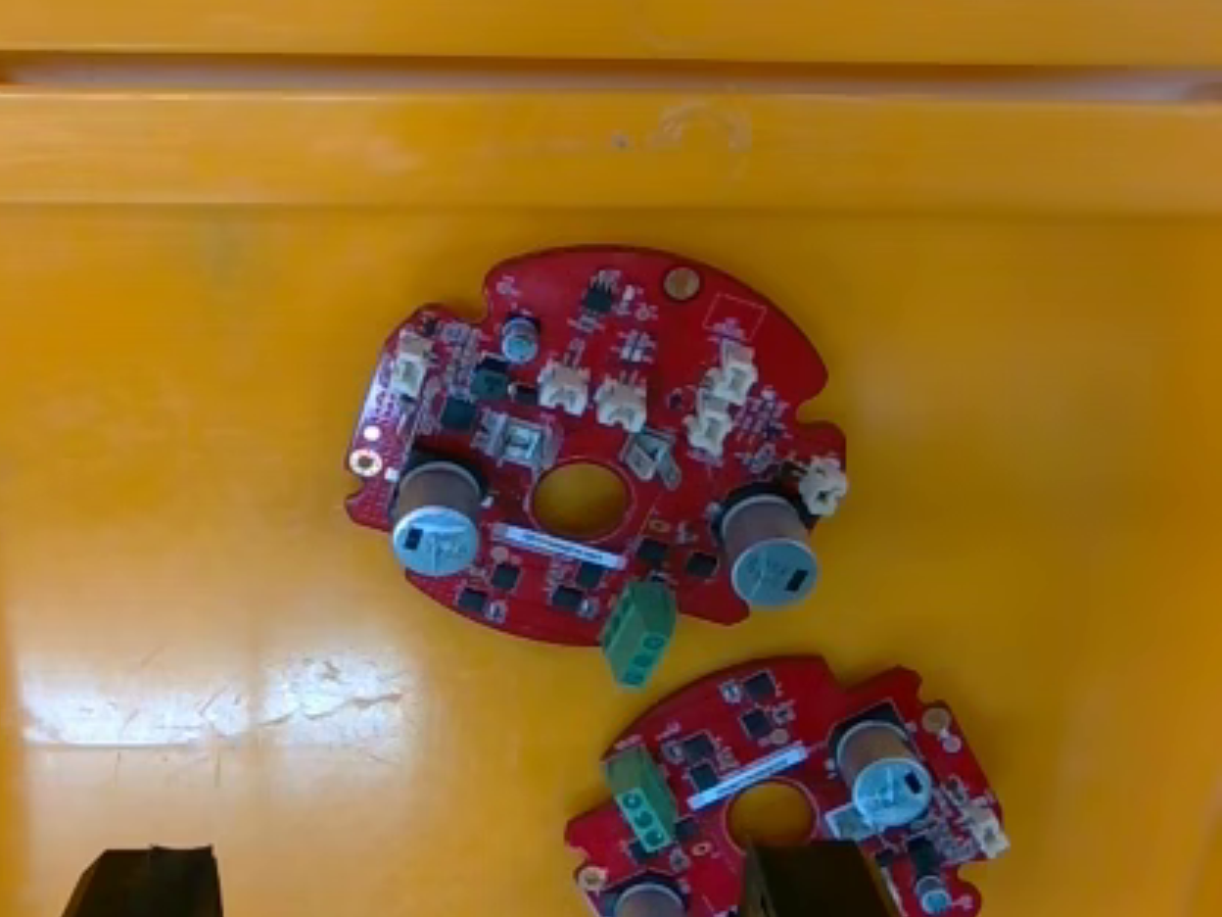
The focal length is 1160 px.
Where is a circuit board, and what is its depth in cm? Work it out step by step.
Location: (685, 386)
Endpoints: (351, 446), (844, 446)
Span in the image = 844 - 351 = 493 px
Actual span ≈ 9.4 cm
Distance from the camera = focal length × actual span / span in the image = 1160 × 9.4 / 493 = 22.1 cm
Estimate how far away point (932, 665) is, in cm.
25.0
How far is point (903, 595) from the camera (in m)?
0.24
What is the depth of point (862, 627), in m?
0.25
